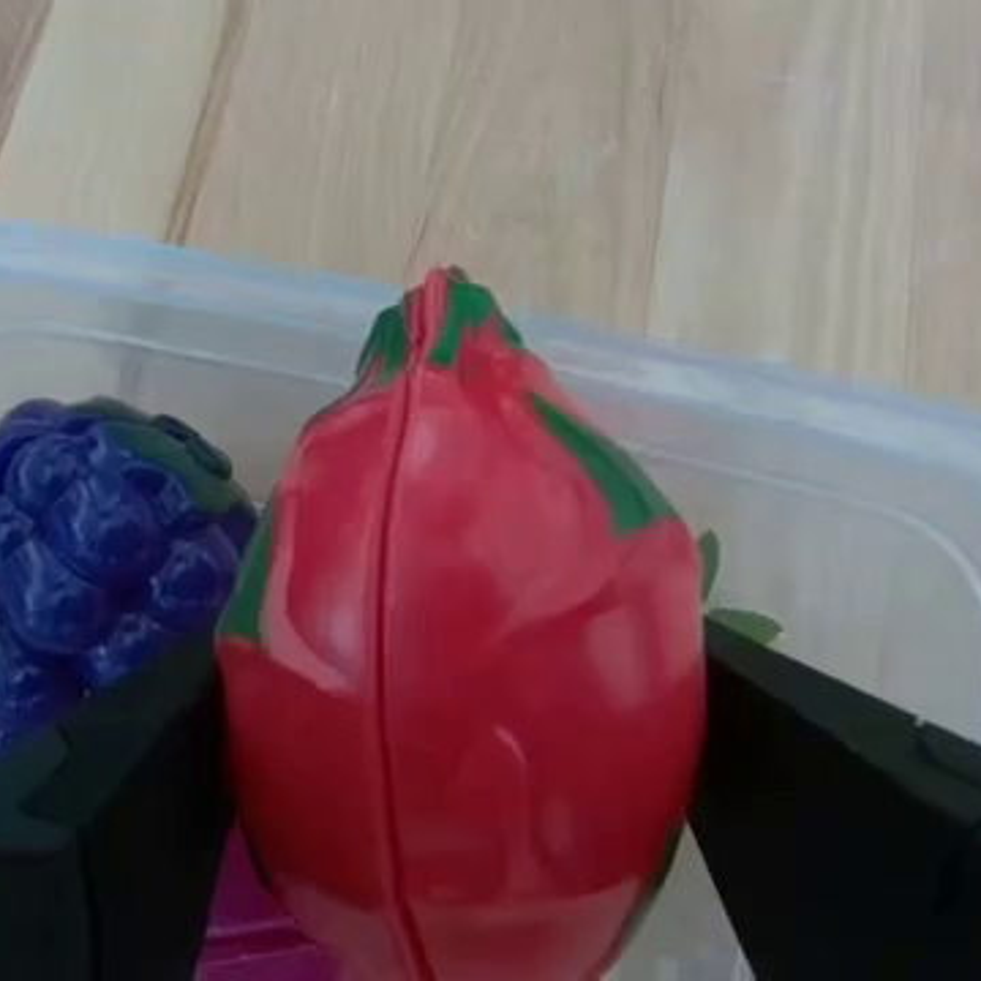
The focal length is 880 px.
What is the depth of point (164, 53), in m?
0.19
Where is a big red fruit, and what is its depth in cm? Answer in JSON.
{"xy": [464, 666], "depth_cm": 6.9}
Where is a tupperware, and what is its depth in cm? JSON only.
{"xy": [925, 543], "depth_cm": 15.1}
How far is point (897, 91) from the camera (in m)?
0.17
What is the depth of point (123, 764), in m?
0.07
